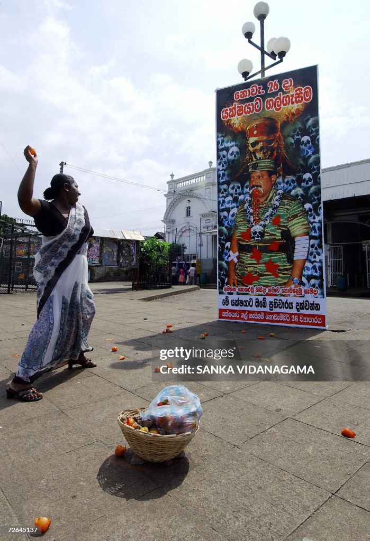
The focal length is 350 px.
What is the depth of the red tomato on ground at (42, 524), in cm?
169.8
